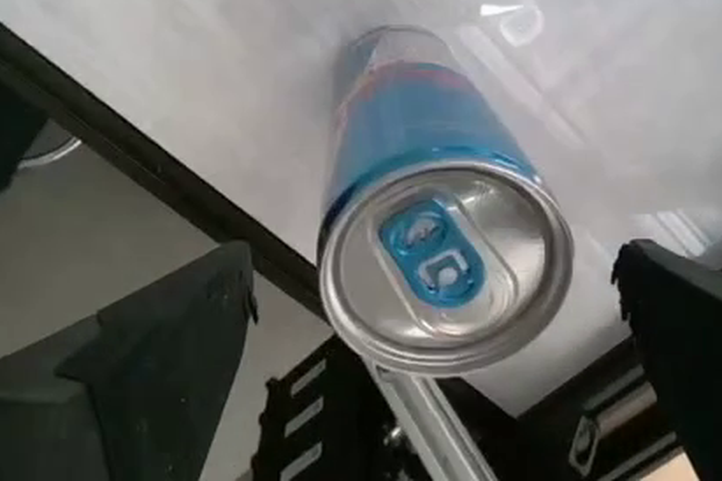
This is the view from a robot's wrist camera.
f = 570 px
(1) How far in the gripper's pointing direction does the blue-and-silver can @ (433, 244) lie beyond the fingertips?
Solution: 10 mm in the pointing direction.
